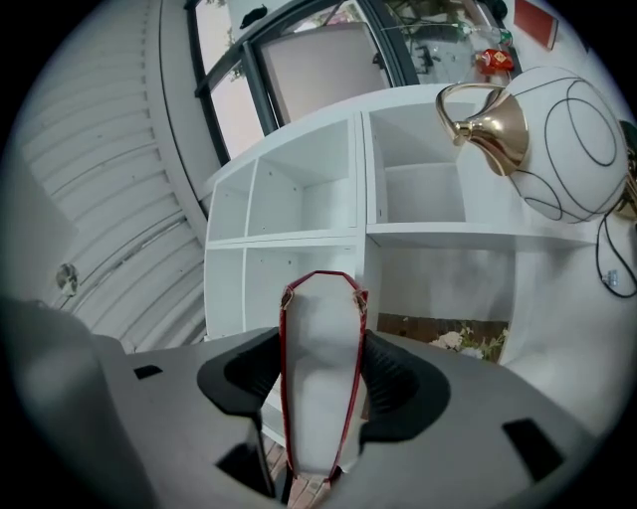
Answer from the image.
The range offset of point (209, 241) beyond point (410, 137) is 27.7 cm.
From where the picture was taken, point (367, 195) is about 25.0 cm away.
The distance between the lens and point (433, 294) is 74.4 cm.
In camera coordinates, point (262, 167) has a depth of 44.5 cm.
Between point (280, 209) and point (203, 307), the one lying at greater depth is point (203, 307).
